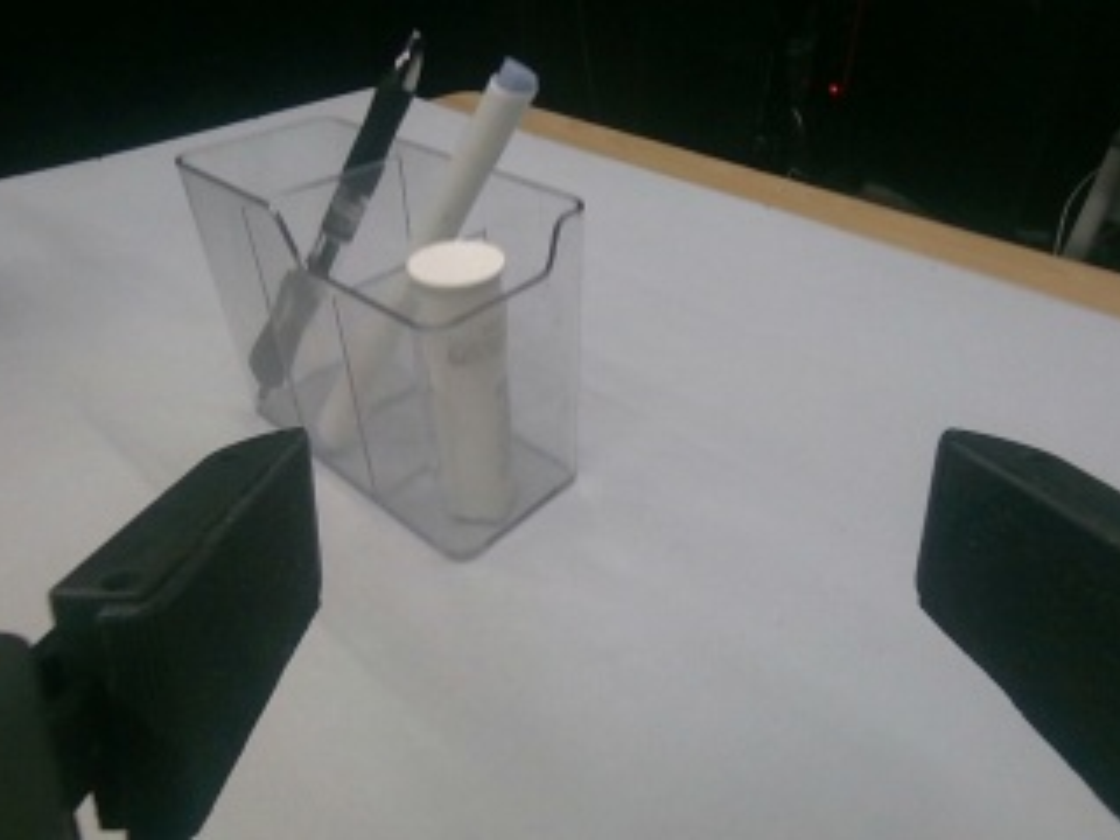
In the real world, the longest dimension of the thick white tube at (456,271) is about 8.2cm.
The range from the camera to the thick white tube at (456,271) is 20.3cm.
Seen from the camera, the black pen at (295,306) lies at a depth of 23.0cm.
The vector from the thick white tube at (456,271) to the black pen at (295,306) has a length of 5.9cm.
